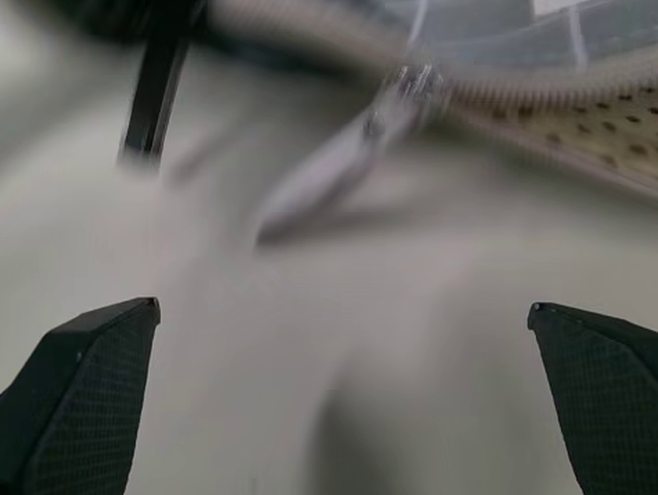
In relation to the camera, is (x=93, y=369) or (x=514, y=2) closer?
(x=93, y=369)

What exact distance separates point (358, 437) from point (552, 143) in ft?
0.315

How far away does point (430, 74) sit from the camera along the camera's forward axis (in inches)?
5.26

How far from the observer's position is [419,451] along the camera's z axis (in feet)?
0.386

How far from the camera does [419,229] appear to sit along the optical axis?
154mm

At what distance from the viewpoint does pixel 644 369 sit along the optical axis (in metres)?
0.073

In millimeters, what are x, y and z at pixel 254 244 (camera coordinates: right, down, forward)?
(-22, -1, 161)

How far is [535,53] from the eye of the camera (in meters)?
0.148

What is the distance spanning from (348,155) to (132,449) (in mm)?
98

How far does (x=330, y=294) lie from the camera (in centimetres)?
14.7

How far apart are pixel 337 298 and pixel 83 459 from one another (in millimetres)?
89

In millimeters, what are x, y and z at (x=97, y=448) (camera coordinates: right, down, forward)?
(-31, 27, 69)

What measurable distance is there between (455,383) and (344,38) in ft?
0.273

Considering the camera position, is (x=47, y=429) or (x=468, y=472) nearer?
(x=47, y=429)

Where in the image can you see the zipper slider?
[406,92]

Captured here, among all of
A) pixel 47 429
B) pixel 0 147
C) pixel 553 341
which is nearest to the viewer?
pixel 47 429

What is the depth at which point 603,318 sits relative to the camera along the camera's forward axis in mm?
89

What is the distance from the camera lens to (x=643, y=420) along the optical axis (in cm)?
7.2
